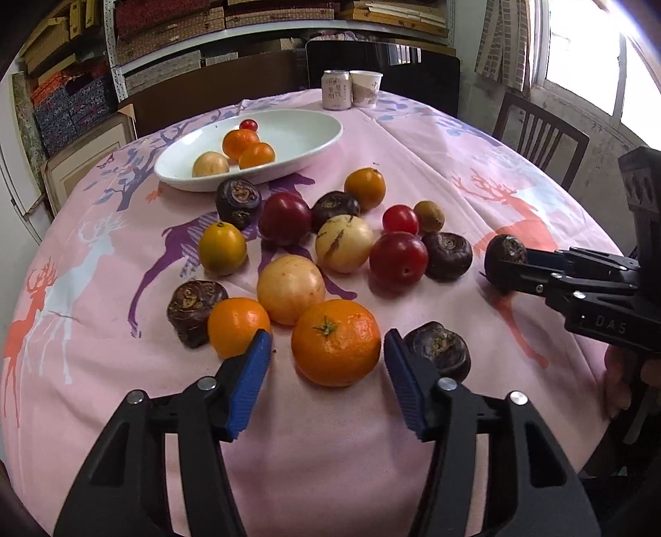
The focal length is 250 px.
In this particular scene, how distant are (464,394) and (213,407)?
0.080m

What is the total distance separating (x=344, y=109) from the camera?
1.541 ft

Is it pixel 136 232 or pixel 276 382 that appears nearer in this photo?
pixel 276 382

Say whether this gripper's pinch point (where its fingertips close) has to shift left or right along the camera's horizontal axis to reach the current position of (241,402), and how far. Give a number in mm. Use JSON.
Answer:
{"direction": "left", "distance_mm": 29}

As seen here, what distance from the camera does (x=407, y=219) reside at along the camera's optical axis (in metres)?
0.188

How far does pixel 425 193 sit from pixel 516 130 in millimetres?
1450

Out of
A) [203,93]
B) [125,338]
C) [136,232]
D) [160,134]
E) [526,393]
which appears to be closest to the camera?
[526,393]

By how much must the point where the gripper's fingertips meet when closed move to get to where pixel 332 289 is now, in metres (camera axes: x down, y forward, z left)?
(-0.023, 0.043, -0.004)

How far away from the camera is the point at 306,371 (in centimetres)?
11.5

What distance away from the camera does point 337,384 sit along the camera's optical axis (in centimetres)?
11.6

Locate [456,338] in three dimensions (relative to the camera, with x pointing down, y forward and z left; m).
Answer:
(0.035, 0.120, -0.069)

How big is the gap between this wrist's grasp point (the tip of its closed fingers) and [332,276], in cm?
5.8

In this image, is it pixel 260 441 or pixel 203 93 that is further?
pixel 203 93

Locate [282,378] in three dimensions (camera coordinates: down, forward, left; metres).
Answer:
(0.059, 0.131, 0.025)

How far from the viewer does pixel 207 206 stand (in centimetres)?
24.1

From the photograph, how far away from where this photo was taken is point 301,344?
11.4 cm

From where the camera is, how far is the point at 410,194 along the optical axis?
0.249 metres

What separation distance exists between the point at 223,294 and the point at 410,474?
15.1cm

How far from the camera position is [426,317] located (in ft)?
0.507

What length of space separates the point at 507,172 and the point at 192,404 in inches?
17.15

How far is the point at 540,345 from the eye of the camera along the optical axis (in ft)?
0.409

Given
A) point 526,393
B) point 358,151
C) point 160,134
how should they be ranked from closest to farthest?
point 526,393, point 358,151, point 160,134

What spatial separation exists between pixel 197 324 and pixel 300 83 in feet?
4.270

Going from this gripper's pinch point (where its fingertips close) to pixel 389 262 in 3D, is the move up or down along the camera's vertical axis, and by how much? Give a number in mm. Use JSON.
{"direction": "up", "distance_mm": 41}

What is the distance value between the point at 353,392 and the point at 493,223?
21.4 centimetres

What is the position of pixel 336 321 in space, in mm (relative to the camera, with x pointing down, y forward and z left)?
(22, 115, -4)

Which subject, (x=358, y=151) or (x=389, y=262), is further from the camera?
(x=358, y=151)
